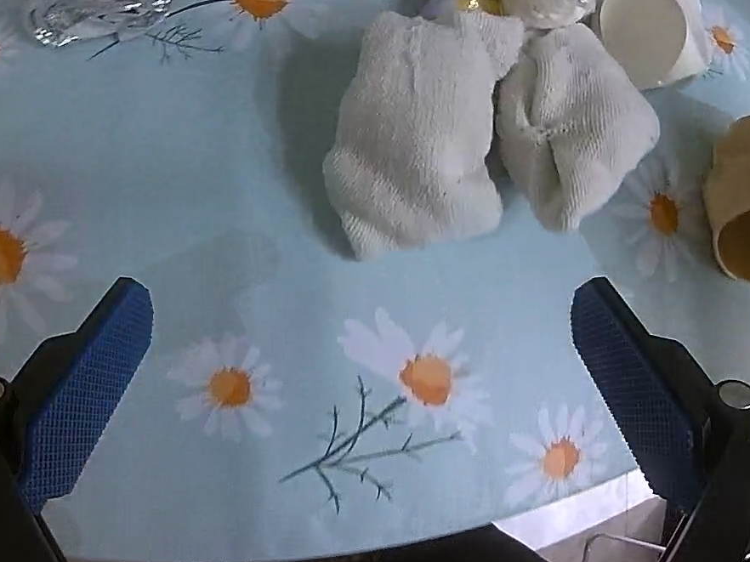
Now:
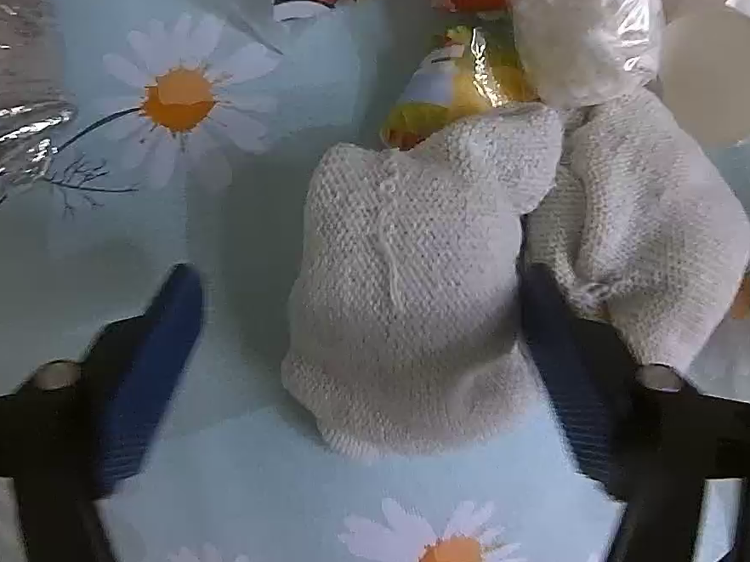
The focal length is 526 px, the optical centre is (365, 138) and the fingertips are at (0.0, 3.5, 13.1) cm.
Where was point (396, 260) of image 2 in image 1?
[419, 67]
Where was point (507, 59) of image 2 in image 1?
out of view
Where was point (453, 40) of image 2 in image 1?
out of view
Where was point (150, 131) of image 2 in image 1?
[238, 14]
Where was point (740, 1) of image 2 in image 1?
out of view
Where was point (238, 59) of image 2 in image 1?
out of view
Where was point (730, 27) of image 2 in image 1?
out of view
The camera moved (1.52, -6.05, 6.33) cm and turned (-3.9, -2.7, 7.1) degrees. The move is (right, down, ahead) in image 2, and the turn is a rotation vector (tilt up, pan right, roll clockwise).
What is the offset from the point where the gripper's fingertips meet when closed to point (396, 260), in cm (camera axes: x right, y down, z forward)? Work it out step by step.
In image 1: (419, 67)
Lens distortion: small
Corrected for the turn = (419, 67) rotated by (3.9, 2.7, -7.1) degrees = (433, 22)
Shift in y = 22 - 260 = -238 px
Pixels from centre = 22 - 138 = -116 px
Depth = (focal length * move down - pixels from centre * move ahead) / shift = (526 * (-6.05) - (-116) * 6.33) / (-238) = (-3182.3 - (-734.28)) / (-238) = -2448.02 / (-238) = 10.3 cm
Right of the camera = (x - centre x) * depth / focal length = (396 - 365) * 10.3 / 526 = 0.6 cm
Down from the camera = (y - centre y) * depth / focal length = (260 - 138) * 10.3 / 526 = 2.4 cm
From the fingertips = (right, down, depth) - fingertips = (0.6, 2.4, 10.3) - (0.0, 3.5, 13.1) = (0.6, -1.1, -2.8) cm
Is that point where the fingertips would close? maybe
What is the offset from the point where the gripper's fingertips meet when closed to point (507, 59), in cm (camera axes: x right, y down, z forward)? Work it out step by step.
In image 1: out of view, so can't triangulate
Depth by eye ≈ 14.6 cm
Right of the camera ≈ 4.1 cm
Down from the camera ≈ -2.3 cm
From the fingertips = (right, down, depth) - fingertips = (4.1, -2.3, 14.6) - (0.0, 3.5, 13.1) = (4.1, -5.8, 1.5) cm
Is that point where the fingertips would close? no
